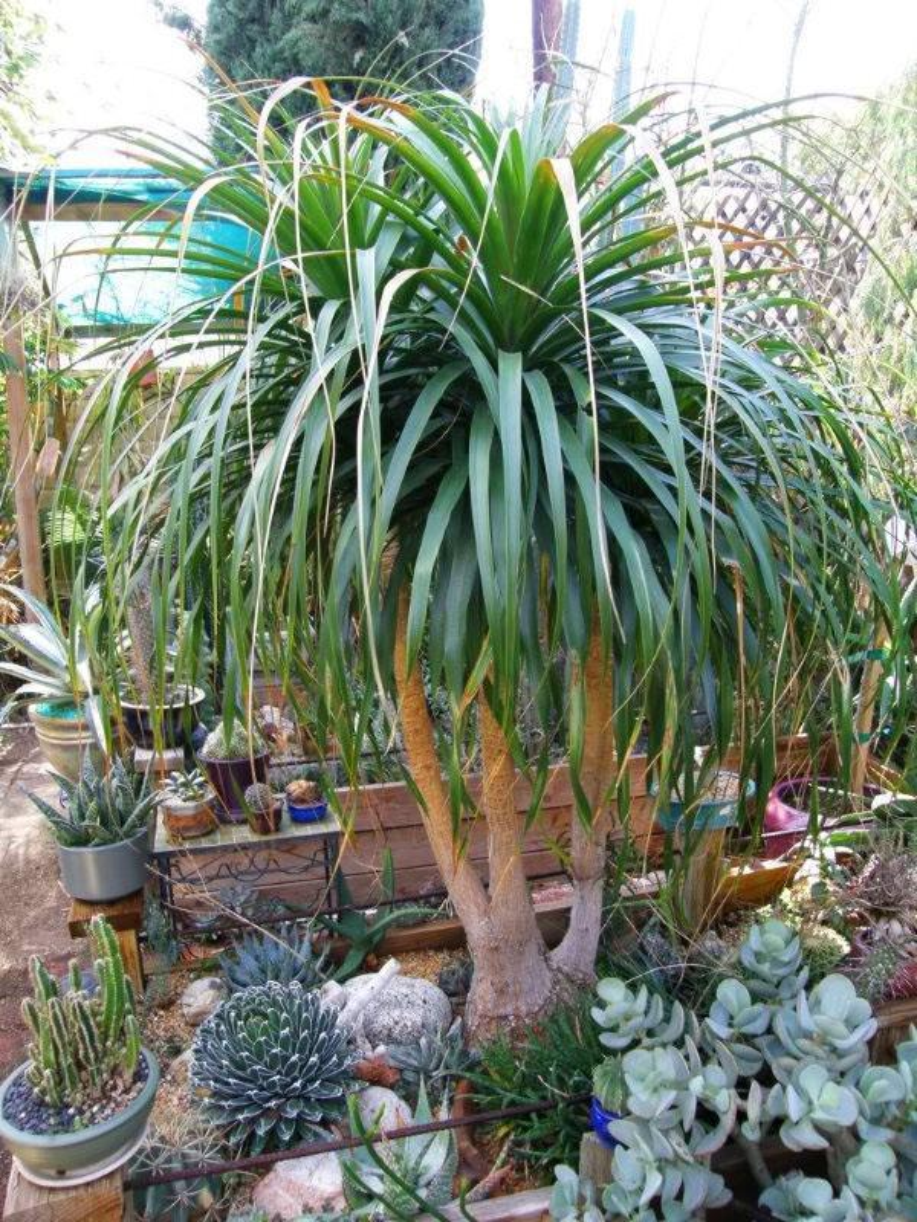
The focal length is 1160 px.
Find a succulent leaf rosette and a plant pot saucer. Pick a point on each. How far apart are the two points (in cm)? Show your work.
Succulent leaf rosette: at (272, 1065), depth ~ 218.1 cm
Plant pot saucer: at (86, 1172), depth ~ 185.7 cm
Difference across the image ~ 25.2 cm
Depth difference = 218.1 - 185.7 = 32.4 cm
Distance = sqrt(difference across the image**2 + depth difference**2) = sqrt(25.2**2 + 32.4**2) = 41.0 cm
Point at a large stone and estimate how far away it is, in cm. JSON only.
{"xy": [404, 1011], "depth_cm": 244.9}
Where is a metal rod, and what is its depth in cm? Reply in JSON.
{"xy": [344, 1141], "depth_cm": 194.0}
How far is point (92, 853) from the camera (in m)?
2.650
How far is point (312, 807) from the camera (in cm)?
297.0
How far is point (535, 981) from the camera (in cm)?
232.5
